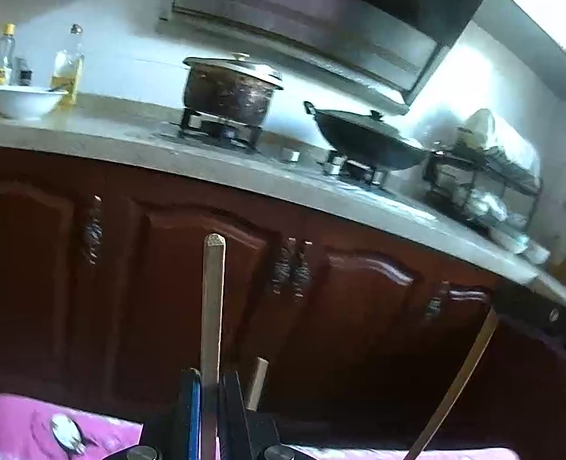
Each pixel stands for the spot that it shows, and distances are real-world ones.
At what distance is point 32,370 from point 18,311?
188mm

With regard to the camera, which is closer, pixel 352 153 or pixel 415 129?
pixel 352 153

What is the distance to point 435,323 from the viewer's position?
0.980m

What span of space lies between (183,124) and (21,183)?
1.421 feet

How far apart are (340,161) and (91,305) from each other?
2.589 ft

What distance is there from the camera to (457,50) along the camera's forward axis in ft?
4.192

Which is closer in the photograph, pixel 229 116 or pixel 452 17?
pixel 229 116

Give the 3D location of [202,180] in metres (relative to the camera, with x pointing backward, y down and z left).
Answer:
(-0.703, -0.095, 0.149)

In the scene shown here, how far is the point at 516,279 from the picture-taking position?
0.981m

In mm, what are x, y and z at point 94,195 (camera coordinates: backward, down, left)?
(-661, -75, 355)

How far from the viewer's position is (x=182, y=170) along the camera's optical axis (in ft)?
2.199

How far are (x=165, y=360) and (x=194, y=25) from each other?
3.224 feet

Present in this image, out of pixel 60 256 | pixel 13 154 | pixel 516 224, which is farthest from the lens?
pixel 516 224

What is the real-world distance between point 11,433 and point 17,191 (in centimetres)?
51.5

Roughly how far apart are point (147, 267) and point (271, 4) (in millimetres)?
864

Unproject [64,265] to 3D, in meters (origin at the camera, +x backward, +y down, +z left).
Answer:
(-0.690, 0.064, 0.452)

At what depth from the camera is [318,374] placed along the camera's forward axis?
948 millimetres

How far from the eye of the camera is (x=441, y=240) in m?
0.863

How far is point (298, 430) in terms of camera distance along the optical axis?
1019mm

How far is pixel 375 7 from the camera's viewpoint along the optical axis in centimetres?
103.0

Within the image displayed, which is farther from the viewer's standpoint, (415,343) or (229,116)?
(415,343)

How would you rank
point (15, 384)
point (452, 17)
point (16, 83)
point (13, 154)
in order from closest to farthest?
point (13, 154) < point (15, 384) < point (16, 83) < point (452, 17)

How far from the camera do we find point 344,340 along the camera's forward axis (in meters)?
0.924
